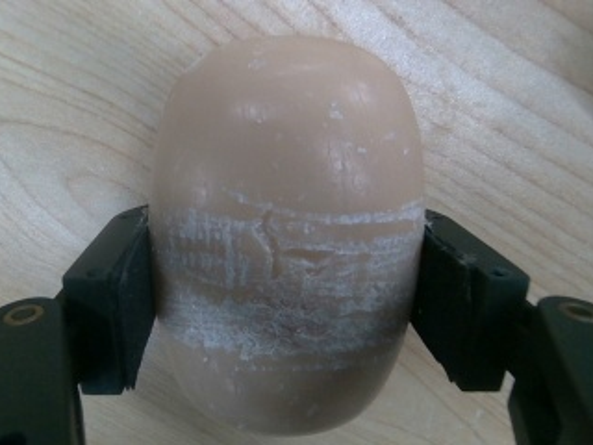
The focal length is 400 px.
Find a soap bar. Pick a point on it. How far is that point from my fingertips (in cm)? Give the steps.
Where the fingertips would meet: pixel (286, 253), depth ≈ 11.2 cm
Soap bar: pixel (286, 208), depth ≈ 6.9 cm
Forward = object depth − fingertip depth = 6.9 − 11.2 = -4.3 cm
Right of the fingertips ≈ -0.4 cm
Down from the fingertips ≈ -1.1 cm
Straight-line distance = √(forward² + right² + down²) = √((-4.3)² + (-0.4)² + (-1.1)²) = 4.5 cm
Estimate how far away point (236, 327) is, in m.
0.076
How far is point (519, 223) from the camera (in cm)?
10.2
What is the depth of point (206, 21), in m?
0.089
